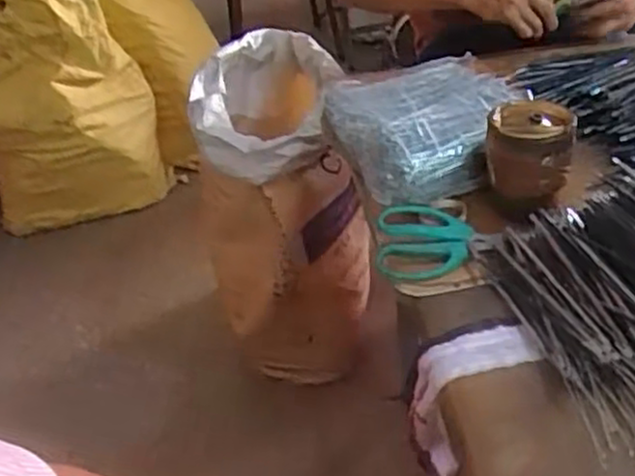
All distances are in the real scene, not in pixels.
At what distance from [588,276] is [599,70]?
453 mm

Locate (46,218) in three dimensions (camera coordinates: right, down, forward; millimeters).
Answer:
(-633, -49, 1894)

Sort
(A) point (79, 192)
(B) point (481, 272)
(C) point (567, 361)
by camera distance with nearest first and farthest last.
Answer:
(C) point (567, 361) < (B) point (481, 272) < (A) point (79, 192)

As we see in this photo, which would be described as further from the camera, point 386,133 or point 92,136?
point 92,136

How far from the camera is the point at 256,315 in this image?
1.39m

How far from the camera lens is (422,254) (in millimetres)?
727

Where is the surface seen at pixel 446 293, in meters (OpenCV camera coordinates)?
(0.122, 0.052, 0.697)

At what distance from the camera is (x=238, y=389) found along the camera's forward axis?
147.6 cm

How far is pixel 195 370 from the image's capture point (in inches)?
59.45

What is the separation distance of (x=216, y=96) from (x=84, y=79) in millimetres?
566

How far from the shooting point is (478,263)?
0.71m

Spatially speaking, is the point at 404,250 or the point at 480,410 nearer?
the point at 480,410

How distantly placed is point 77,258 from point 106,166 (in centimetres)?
26.5

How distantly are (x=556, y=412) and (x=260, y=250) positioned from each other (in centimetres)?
81.9

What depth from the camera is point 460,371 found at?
60.9 centimetres

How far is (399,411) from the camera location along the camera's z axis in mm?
1293

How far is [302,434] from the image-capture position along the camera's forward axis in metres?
1.40

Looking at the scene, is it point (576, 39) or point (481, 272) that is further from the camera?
point (576, 39)

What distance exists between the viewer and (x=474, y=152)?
2.508ft

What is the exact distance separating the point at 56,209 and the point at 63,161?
0.442 feet

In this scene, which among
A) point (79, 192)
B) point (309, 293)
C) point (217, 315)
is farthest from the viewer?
point (79, 192)

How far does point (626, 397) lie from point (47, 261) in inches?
64.84

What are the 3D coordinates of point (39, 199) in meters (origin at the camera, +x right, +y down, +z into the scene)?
(-0.628, -0.091, 1.829)
